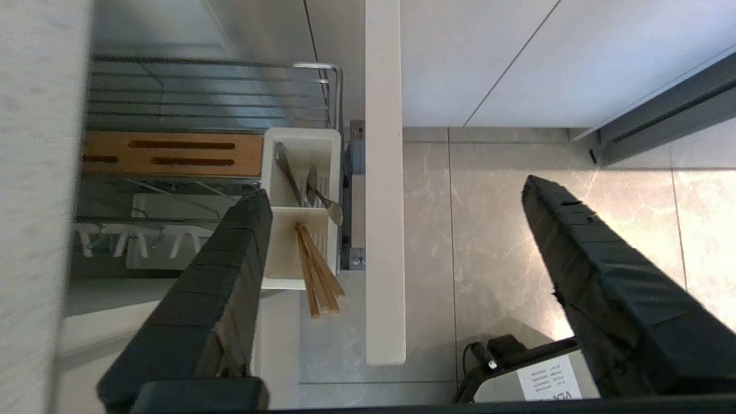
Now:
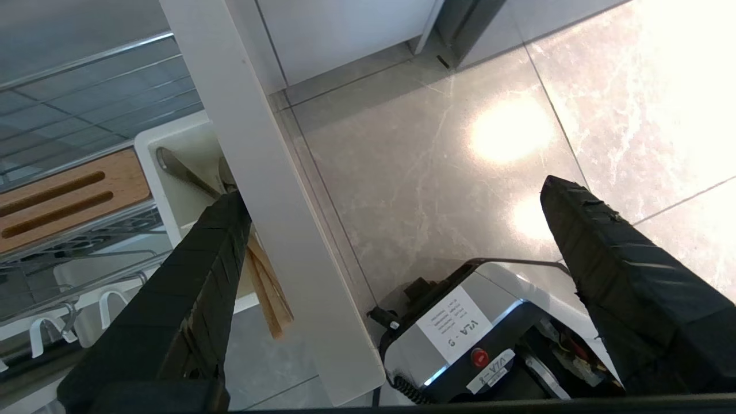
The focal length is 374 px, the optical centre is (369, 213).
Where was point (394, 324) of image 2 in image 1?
[492, 364]
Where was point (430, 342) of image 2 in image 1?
[522, 394]
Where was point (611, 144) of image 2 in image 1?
[727, 290]
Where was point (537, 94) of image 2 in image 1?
[669, 217]
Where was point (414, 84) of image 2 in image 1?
[561, 166]
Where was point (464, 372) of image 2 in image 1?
out of view
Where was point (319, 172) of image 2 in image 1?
[451, 206]
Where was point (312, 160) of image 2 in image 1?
[449, 193]
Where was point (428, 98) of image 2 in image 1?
[569, 182]
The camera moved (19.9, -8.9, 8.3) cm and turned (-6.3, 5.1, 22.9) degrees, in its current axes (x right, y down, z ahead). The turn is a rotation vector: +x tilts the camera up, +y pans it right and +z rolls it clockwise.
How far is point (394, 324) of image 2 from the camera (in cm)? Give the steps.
Match in image 1: (492, 364)
Lens distortion: small
Without the rotation = (492, 364) rotated by (6.3, -5.1, -22.9) degrees = (492, 266)
Disparity in x = 492 - 394 = 98 px
Pixels from centre = 492 - 369 = 123 px
Depth = (focal length * move right - pixels from centre * move ahead) / disparity = (374 * 19.9 - 123 * 8.3) / 98 = (7442.6 - 1020.9) / 98 = 6421.7 / 98 = 65.5 cm
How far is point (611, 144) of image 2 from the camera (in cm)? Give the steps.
Match in image 1: (727, 290)
Lens distortion: small
Without the rotation = (727, 290) rotated by (6.3, -5.1, -22.9) degrees = (664, 117)
Disparity in x = 664 - 611 = 53 px
Pixels from centre = 664 - 369 = 295 px
Depth = (focal length * move right - pixels from centre * move ahead) / disparity = (374 * 19.9 - 295 * 8.3) / 53 = (7442.6 - 2448.5) / 53 = 4994.1 / 53 = 94.2 cm
